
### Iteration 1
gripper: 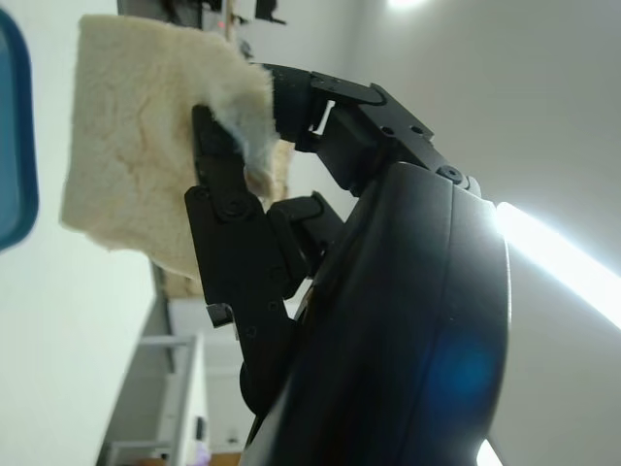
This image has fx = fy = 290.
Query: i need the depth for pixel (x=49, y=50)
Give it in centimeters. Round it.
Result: It's roughly 26 centimeters from the lens.

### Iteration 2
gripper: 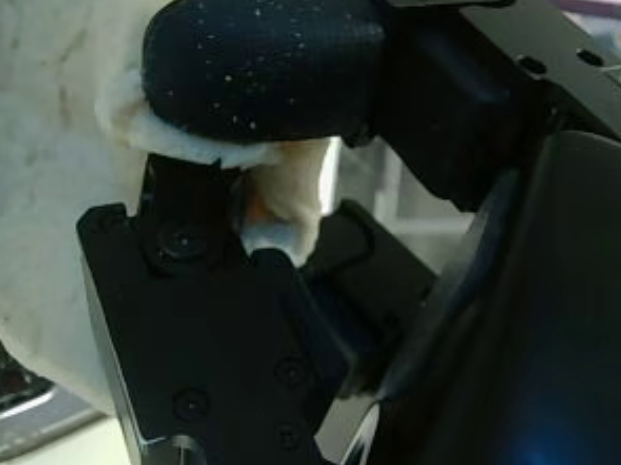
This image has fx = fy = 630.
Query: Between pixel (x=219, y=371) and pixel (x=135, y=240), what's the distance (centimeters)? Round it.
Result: Roughly 2 centimeters.
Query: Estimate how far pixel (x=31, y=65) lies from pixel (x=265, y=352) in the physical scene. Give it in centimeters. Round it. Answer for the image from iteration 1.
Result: The distance is about 32 centimeters.
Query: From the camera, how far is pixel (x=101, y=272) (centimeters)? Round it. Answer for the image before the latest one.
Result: The depth is 41 centimeters.
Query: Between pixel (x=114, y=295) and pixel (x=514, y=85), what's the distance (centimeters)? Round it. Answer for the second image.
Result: Best guess: 6 centimeters.
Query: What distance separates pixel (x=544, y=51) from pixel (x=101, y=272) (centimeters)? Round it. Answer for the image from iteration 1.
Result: Somewhere around 285 centimeters.
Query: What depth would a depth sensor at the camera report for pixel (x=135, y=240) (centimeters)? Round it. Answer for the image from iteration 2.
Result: Roughly 8 centimeters.
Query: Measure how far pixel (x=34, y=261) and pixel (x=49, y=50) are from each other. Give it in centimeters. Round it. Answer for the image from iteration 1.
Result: Estimated: 20 centimeters.
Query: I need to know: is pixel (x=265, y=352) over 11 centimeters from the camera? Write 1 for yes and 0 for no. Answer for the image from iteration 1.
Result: 0
